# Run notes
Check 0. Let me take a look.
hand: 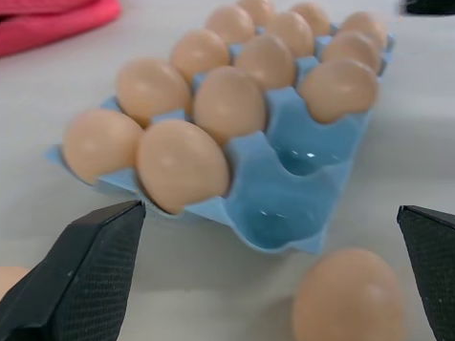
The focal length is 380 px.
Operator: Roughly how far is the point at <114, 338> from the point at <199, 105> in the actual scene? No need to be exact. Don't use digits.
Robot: Fourteen centimetres
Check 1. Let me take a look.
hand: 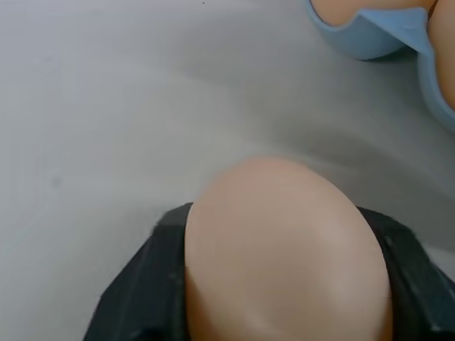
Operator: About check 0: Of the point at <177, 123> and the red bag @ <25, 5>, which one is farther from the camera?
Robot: The red bag @ <25, 5>
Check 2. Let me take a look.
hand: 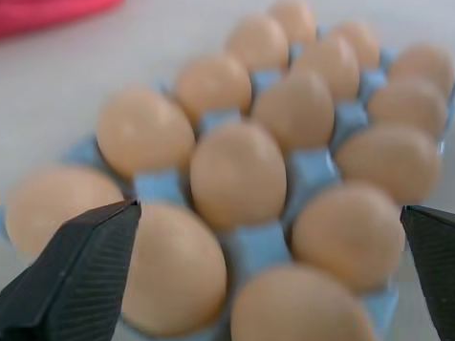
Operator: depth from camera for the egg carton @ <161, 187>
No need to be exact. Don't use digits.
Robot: Fifteen centimetres
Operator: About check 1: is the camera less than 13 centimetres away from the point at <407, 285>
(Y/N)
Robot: Y
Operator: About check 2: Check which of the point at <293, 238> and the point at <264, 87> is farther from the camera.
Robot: The point at <264, 87>
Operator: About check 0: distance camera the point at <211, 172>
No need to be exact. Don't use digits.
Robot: Sixteen centimetres
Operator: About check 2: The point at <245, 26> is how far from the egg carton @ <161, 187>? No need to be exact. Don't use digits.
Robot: Twelve centimetres
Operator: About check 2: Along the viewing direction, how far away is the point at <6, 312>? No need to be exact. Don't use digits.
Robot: Six centimetres
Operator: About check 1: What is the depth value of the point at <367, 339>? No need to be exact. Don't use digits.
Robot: Six centimetres
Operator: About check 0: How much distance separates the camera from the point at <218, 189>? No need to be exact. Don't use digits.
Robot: Sixteen centimetres
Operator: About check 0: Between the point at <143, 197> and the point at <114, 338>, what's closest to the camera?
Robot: The point at <114, 338>
